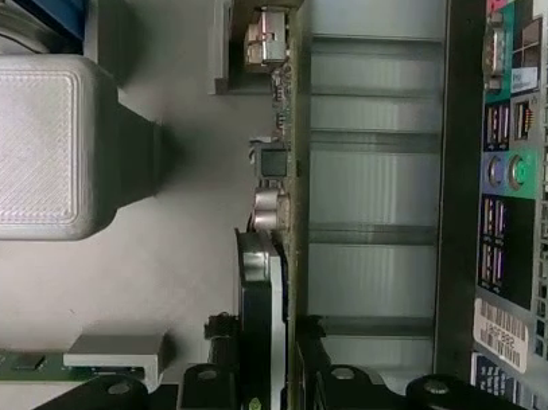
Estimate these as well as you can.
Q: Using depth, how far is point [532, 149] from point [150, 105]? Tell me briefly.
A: Close to 0.142 m.
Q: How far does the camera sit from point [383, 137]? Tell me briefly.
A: Somewhere near 0.229 m.
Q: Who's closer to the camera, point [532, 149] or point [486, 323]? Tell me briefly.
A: Point [532, 149] is closer.
